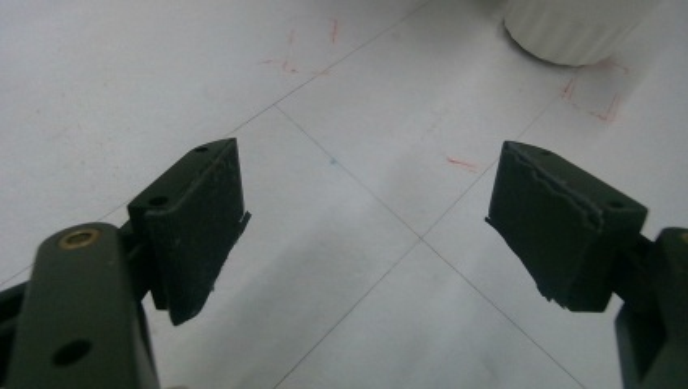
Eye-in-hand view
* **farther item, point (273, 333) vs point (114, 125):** point (114, 125)
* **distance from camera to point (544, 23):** 17.0 centimetres
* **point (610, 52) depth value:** 17.6 centimetres
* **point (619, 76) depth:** 18.6 centimetres
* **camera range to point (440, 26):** 19.9 centimetres
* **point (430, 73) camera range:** 18.3 centimetres
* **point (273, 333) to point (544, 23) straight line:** 18.6 centimetres
